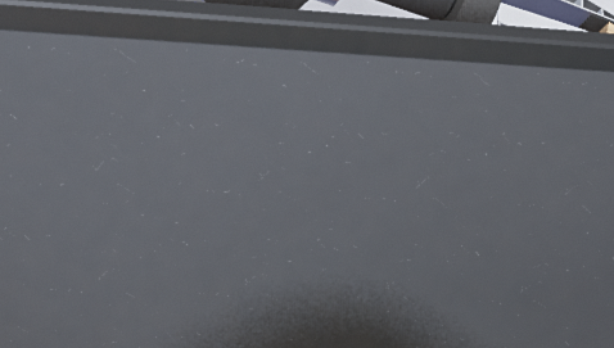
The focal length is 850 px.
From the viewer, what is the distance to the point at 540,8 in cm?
63.9

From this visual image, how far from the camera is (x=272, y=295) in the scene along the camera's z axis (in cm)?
31.2

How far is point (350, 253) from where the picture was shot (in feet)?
0.982

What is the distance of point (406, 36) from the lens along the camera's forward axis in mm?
239

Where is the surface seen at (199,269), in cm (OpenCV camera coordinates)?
(-3.8, 3.3, 29.9)

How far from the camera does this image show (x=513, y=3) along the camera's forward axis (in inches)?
25.11

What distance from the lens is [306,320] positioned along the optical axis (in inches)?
12.74

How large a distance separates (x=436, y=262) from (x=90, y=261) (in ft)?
0.397

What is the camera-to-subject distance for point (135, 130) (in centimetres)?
25.4

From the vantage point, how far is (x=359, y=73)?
0.246 m

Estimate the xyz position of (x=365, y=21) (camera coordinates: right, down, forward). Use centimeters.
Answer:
(1.7, -4.3, 23.8)

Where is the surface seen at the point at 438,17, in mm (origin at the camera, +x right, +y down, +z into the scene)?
(94, -111, 599)

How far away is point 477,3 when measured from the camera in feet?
1.890
